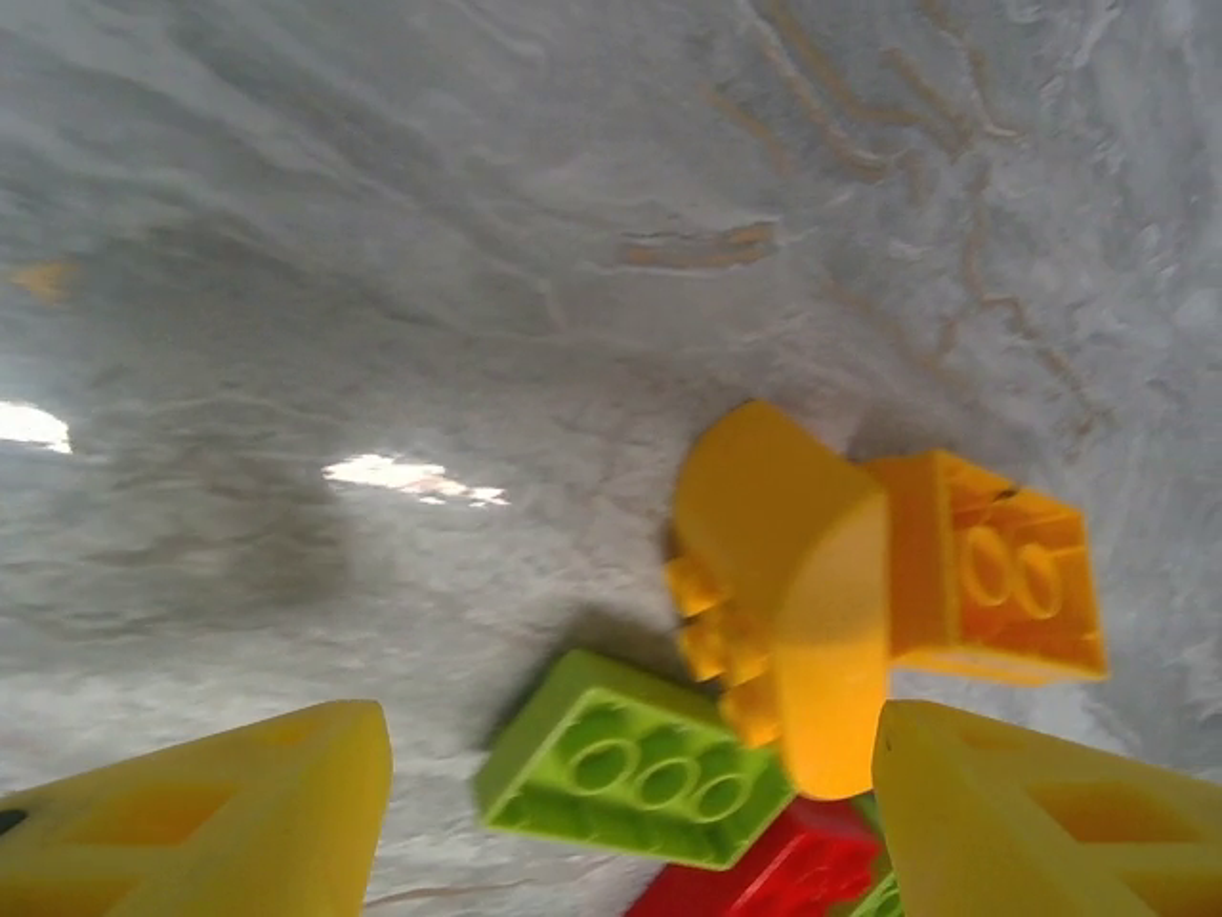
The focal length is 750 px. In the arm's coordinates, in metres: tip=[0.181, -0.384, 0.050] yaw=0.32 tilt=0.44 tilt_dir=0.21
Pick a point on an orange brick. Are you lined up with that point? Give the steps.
Orange brick: at (993, 574)
Going straight down, the gripper lands at: (540, 587)
Gap right in the image ≈ 0.069 m
Gap up in the image ≈ -0.002 m
Image right, in the arm's axes = (cos(yaw), sin(yaw)) = (cos(0.32), sin(0.32)) = (0.949, 0.315)
Image up, in the arm's axes = (-sin(yaw), cos(yaw)) = (-0.315, 0.949)
Move = gap right · image right + gap up · image up = 0.069 · (0.949, 0.315) + (-0.002) · (-0.315, 0.949) = (0.066, 0.020) m
Goal = tip + move = (0.181, -0.384) + (0.066, 0.020) = (0.247, -0.364) m
Distance to move = √(0.066² + 0.020²) = 0.069 m
Lined up (within 0.02 m)? 0.069 ≥ 0.02, so no
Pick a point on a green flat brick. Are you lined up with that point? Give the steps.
Green flat brick: at (573, 755)
Going straight down, the gripper lands at: (540, 587)
Gap right in the image ≈ 0.000 m
Gap up in the image ≈ -0.028 m
Image right, in the arm's axes = (cos(yaw), sin(yaw)) = (cos(0.32), sin(0.32)) = (0.949, 0.315)
Image up, in the arm's axes = (-sin(yaw), cos(yaw)) = (-0.315, 0.949)
Move = gap right · image right + gap up · image up = 0.000 · (0.949, 0.315) + (-0.028) · (-0.315, 0.949) = (0.009, -0.027) m
Goal = tip + move = (0.181, -0.384) + (0.009, -0.027) = (0.190, -0.411) m
Distance to move = √(0.009² + (-0.027)²) = 0.028 m
Lined up (within 0.02 m)? 0.028 ≥ 0.02, so no
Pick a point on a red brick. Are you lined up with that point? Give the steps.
Red brick: at (793, 870)
Going straight down, the gripper lands at: (540, 587)
Gap right in the image ≈ 0.044 m
Gap up in the image ≈ -0.077 m
Image right, in the arm's axes = (cos(yaw), sin(yaw)) = (cos(0.32), sin(0.32)) = (0.949, 0.315)
Image up, in the arm's axes = (-sin(yaw), cos(yaw)) = (-0.315, 0.949)
Move = gap right · image right + gap up · image up = 0.044 · (0.949, 0.315) + (-0.077) · (-0.315, 0.949) = (0.066, -0.059) m
Goal = tip + move = (0.181, -0.384) + (0.066, -0.059) = (0.247, -0.443) m
Distance to move = √(0.066² + (-0.059)²) = 0.089 m
Lined up (within 0.02 m)? 0.089 ≥ 0.02, so no
